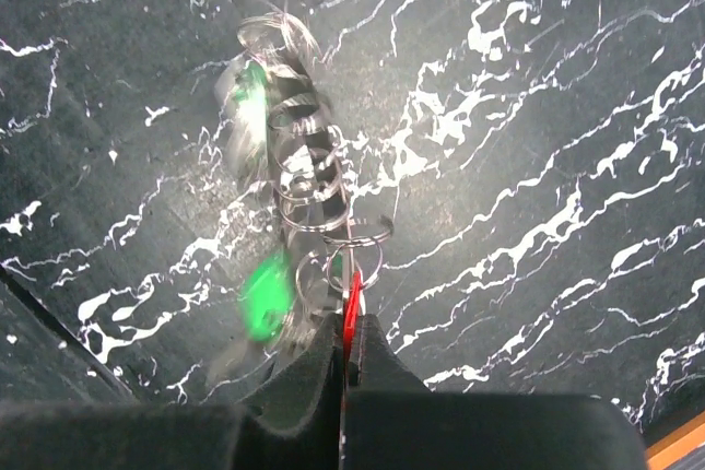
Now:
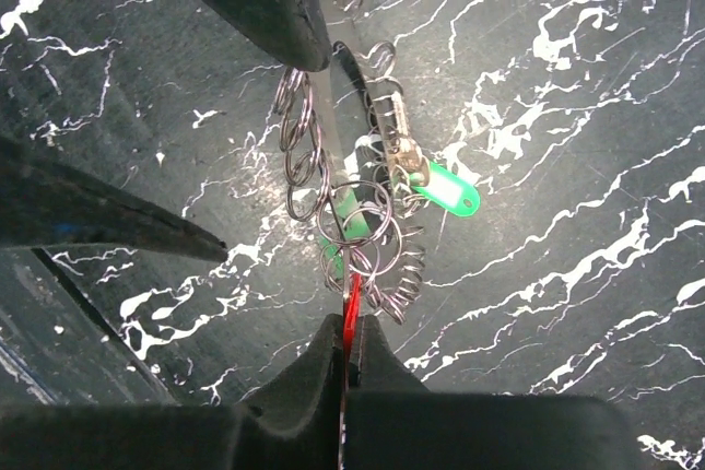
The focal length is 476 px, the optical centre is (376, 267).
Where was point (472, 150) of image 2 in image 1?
[418, 137]
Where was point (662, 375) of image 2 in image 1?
[604, 338]
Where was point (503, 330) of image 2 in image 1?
[458, 307]
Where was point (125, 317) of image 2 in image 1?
[83, 320]
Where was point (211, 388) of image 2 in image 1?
[177, 386]
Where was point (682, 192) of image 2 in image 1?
[608, 169]
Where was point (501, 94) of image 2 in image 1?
[441, 83]
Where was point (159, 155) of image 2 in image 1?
[111, 154]
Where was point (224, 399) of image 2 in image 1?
[191, 396]
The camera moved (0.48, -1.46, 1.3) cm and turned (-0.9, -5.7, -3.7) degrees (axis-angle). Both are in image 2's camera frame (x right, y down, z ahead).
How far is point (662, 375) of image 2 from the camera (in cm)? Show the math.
Same point in image 1: (604, 338)
Lens distortion: small
Without the rotation = (604, 338) rotated by (0.9, 5.7, 3.7) degrees = (659, 351)
Shift in y = 351 - 375 = -24 px
Pixels from centre = 351 - 267 = 84 px
Depth = (focal length · move down - pixels from centre · move ahead) / shift = (476 · (-1.46) - 84 · 1.3) / (-24) = (-694.96 - 109.2) / (-24) = -804.16 / (-24) = 33.5 cm
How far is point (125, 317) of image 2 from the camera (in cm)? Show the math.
Same point in image 1: (83, 320)
Lens distortion: small
Without the rotation = (83, 320) rotated by (0.9, 5.7, 3.7) degrees = (143, 293)
Shift in y = 293 - 317 = -24 px
Pixels from centre = 293 - 267 = 26 px
Depth = (focal length · move down - pixels from centre · move ahead) / shift = (476 · (-1.46) - 26 · 1.3) / (-24) = (-694.96 - 33.8) / (-24) = -728.76 / (-24) = 30.4 cm
